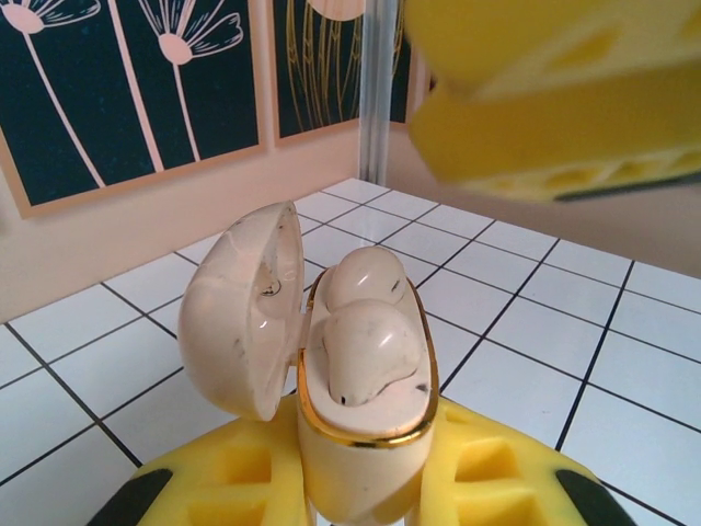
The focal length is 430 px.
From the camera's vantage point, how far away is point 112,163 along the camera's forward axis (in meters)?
0.485

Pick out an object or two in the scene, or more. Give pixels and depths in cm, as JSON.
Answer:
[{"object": "charging case", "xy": [429, 378], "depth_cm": 6.5}, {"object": "earbuds", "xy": [367, 351], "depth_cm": 6.1}]

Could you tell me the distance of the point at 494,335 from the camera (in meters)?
0.452

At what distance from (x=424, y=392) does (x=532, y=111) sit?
0.180 feet

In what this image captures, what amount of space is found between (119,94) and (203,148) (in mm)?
123

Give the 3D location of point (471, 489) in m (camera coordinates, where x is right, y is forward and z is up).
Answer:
(0.017, 0.058, -0.030)

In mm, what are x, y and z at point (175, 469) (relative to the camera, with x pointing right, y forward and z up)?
(-26, 64, -30)

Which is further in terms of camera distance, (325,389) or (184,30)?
(184,30)

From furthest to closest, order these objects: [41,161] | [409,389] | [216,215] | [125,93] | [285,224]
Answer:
1. [216,215]
2. [125,93]
3. [41,161]
4. [285,224]
5. [409,389]

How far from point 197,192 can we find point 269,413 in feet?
1.868

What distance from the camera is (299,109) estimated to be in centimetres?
69.0

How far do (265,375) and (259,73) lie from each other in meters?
0.621

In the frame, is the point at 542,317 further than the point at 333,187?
No

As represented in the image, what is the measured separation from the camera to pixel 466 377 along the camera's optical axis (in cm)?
39.9

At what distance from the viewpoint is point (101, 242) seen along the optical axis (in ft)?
1.658

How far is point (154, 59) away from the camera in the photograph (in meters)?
0.486

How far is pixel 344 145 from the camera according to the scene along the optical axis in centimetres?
81.1

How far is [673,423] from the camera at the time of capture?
35.9cm
